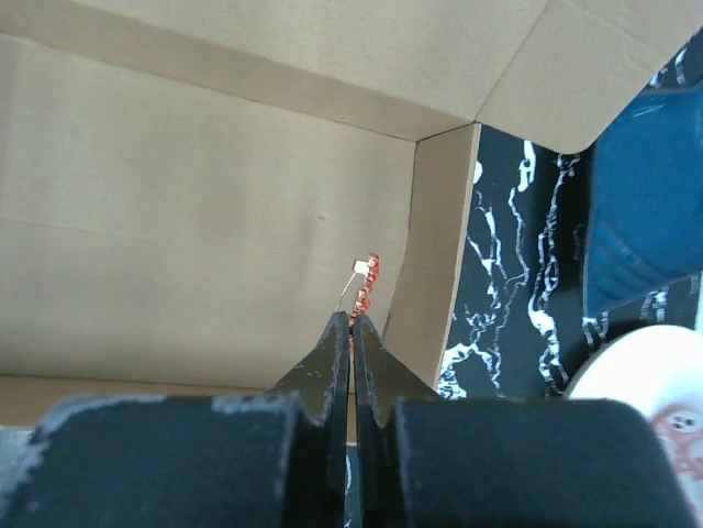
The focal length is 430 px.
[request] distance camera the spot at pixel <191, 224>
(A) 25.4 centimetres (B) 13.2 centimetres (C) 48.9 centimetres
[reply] (A) 25.4 centimetres
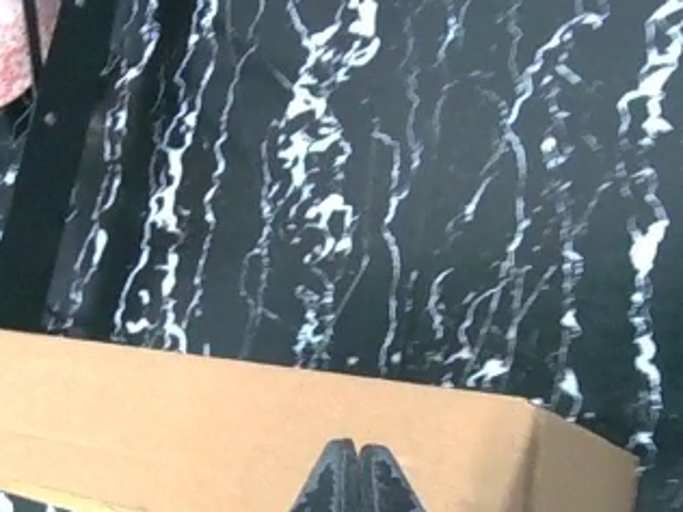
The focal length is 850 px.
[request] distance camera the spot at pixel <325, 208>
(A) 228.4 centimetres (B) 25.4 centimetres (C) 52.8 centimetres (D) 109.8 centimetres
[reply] (C) 52.8 centimetres
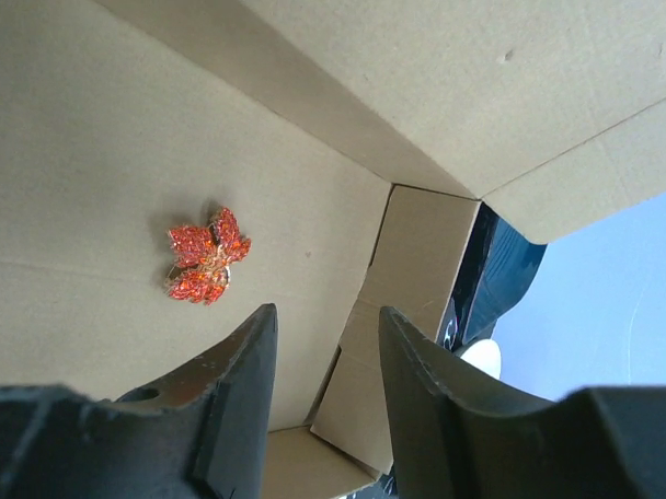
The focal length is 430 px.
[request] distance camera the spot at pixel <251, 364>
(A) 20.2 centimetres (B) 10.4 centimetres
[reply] (B) 10.4 centimetres
